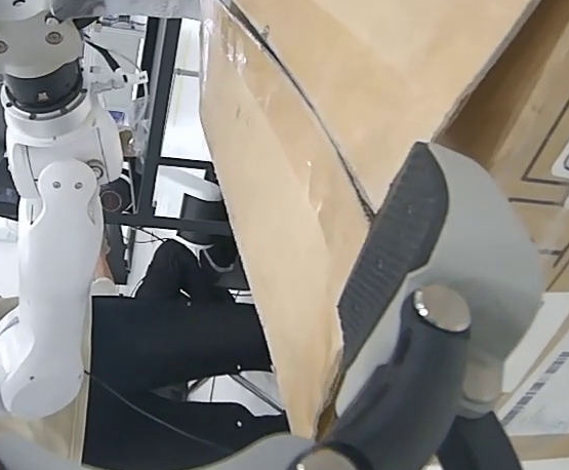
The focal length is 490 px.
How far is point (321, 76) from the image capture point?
6.43 inches

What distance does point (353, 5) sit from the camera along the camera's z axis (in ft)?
0.524

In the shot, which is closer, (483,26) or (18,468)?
(18,468)

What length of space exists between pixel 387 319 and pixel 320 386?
0.086 m

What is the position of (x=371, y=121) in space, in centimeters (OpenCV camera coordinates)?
(2.3, -2.9, 13.6)

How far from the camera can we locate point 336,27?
6.37 inches

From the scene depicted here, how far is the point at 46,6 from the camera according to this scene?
0.285 m

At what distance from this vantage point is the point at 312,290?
0.168 metres

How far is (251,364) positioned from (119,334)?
259 mm

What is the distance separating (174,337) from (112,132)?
22.79 inches

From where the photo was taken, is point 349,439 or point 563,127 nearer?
point 349,439

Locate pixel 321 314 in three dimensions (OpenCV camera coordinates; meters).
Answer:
(0.010, 0.024, 0.163)

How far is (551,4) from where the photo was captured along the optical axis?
11.7 cm

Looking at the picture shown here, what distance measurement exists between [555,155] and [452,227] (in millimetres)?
71

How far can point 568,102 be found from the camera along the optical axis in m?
0.127

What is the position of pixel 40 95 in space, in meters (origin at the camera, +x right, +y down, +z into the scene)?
(-0.183, -0.098, 0.342)

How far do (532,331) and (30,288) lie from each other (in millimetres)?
442

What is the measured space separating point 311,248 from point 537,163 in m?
0.068

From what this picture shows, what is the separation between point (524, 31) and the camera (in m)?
0.124

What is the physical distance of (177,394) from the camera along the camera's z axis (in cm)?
98.5
